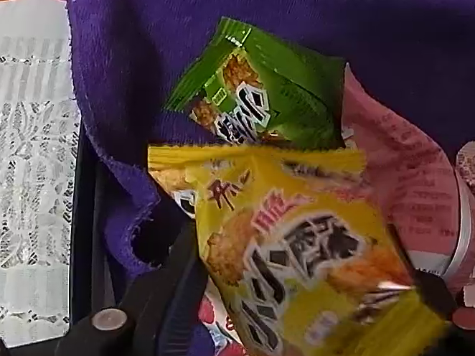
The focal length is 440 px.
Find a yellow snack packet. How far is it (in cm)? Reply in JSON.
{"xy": [301, 258], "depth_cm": 8.4}
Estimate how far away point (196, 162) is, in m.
0.112
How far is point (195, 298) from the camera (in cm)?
9.0
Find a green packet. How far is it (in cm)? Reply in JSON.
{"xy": [253, 86], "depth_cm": 14.7}
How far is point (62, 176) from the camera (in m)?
0.173
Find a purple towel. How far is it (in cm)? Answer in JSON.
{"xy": [425, 47], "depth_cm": 22.3}
